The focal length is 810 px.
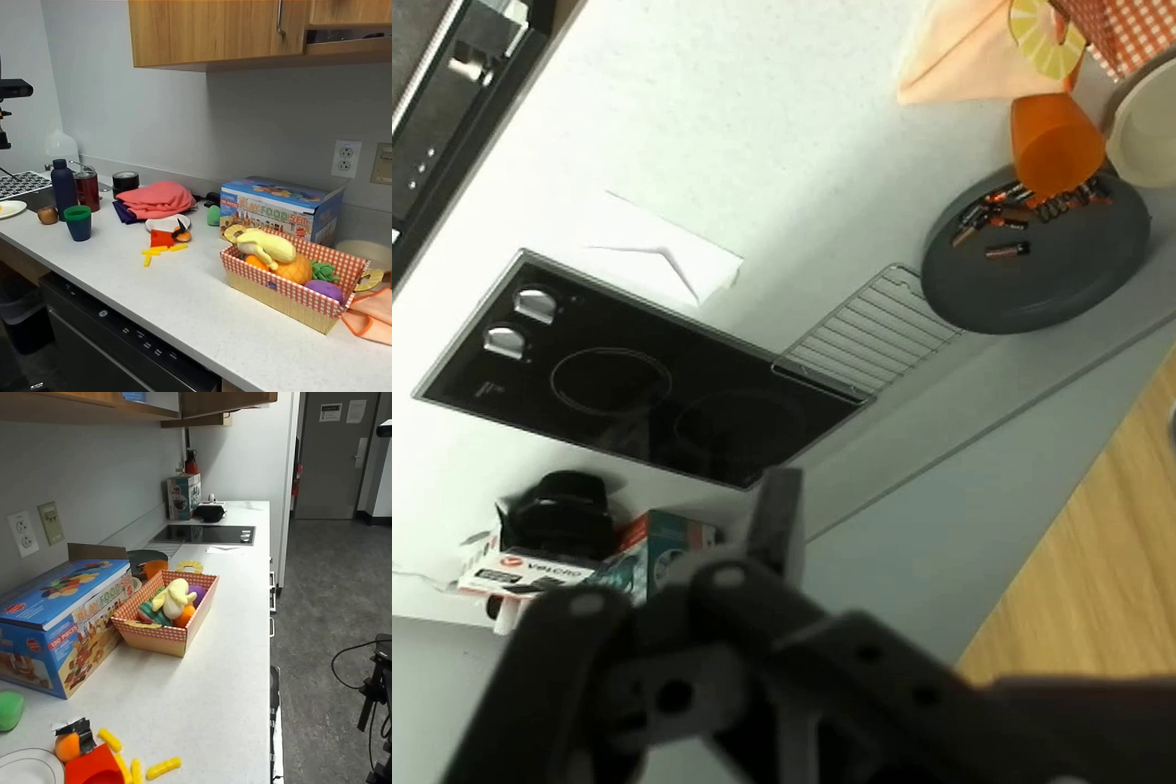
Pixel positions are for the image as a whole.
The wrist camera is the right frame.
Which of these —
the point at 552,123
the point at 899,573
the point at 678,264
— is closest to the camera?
the point at 552,123

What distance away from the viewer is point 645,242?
2.887 ft

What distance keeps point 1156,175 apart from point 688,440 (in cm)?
72.7

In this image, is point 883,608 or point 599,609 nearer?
point 599,609

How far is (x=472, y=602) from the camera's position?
1.641 m

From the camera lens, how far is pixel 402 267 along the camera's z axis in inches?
37.30

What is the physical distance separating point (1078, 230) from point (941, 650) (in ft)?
1.813

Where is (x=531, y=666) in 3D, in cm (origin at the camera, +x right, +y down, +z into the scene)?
(-3.0, 3.3, 10.0)

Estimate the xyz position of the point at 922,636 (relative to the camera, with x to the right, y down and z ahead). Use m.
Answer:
(0.185, 0.325, 1.067)

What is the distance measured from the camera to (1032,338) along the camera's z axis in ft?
3.420

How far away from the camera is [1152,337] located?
90.5 cm

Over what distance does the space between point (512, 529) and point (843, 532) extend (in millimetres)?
519

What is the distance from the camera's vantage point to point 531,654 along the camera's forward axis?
0.102m

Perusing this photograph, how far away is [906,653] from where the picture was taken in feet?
0.300

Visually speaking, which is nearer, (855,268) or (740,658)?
(740,658)

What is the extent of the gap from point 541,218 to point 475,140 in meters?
0.118

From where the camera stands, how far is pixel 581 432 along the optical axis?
1.174 m
